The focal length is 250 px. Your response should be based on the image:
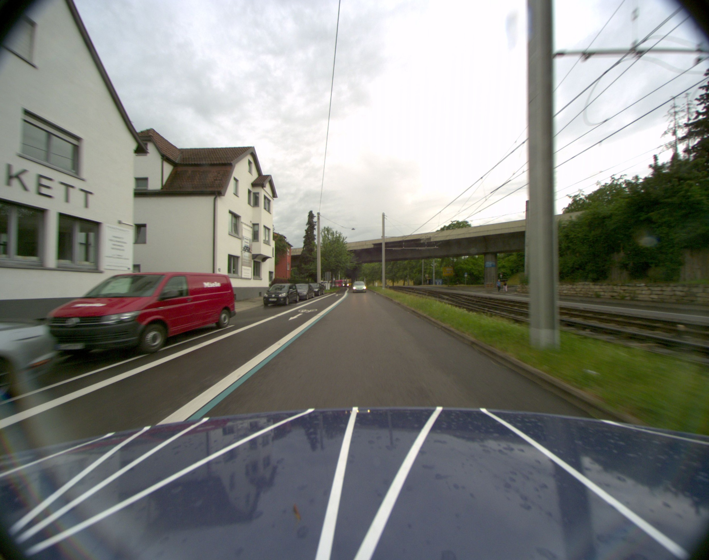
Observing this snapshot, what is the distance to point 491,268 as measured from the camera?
147ft

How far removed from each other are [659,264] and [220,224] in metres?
30.4

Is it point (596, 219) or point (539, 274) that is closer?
point (539, 274)

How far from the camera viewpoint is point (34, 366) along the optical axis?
145 inches

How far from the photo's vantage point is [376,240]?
51871mm

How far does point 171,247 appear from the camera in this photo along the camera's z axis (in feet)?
54.2

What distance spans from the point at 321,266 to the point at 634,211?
29.7 m

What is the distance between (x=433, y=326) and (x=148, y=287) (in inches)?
341

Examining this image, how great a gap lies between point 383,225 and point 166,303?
30115 mm

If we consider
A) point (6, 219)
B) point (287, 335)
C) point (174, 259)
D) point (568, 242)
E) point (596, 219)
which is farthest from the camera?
point (568, 242)

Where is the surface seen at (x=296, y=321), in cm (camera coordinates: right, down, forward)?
(-252, 164, 1051)

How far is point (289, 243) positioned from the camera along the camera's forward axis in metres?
44.8

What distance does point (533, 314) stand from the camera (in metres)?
4.69

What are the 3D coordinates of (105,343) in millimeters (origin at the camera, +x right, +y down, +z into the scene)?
(-4921, 1188, 4893)

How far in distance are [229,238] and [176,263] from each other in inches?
143

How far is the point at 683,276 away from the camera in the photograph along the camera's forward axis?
16.8 metres

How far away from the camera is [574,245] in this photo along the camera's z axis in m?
24.0

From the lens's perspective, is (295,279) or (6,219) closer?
(6,219)

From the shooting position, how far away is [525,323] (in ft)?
26.5

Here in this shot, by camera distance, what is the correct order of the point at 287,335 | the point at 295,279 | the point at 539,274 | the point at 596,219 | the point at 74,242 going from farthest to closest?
the point at 295,279
the point at 596,219
the point at 74,242
the point at 287,335
the point at 539,274

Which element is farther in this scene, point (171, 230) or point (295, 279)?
point (295, 279)

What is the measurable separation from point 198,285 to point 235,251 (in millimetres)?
12275

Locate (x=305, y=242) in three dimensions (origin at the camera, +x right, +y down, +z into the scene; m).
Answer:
(-10.04, -8.00, 49.61)
